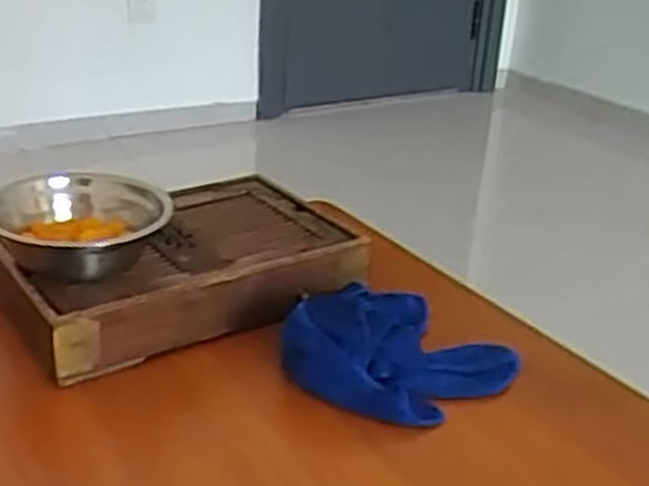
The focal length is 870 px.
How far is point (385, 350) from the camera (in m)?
0.70
